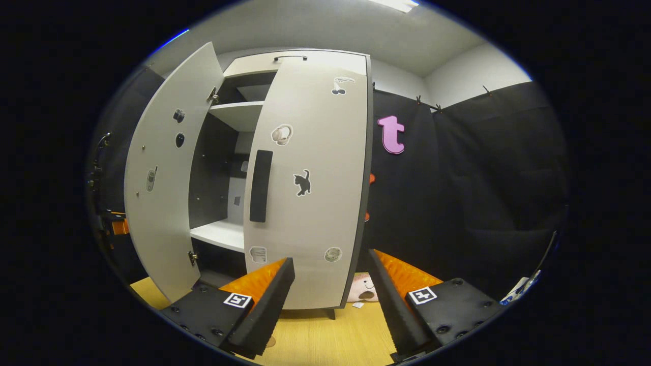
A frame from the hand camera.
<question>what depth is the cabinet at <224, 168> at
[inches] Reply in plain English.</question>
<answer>Relative to the camera, the cabinet at <224, 168> sits at a depth of 22.7 inches.</answer>
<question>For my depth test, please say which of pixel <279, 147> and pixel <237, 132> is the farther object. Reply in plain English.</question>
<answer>Ranking pixel <279, 147> and pixel <237, 132> by depth, the farther comes out as pixel <237, 132>.</answer>
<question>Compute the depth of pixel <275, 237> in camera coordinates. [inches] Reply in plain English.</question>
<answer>Measured from the camera, pixel <275, 237> is 13.6 inches away.</answer>
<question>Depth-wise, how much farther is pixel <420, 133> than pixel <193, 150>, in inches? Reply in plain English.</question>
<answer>Seen from the camera, pixel <420, 133> lies further off than pixel <193, 150> by about 23.7 inches.</answer>
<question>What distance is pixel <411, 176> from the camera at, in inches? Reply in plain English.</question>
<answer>In this image, the depth of pixel <411, 176> is roughly 36.3 inches.</answer>
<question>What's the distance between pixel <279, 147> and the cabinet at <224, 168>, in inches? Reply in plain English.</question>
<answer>The vector from pixel <279, 147> to the cabinet at <224, 168> has a length of 15.2 inches.</answer>
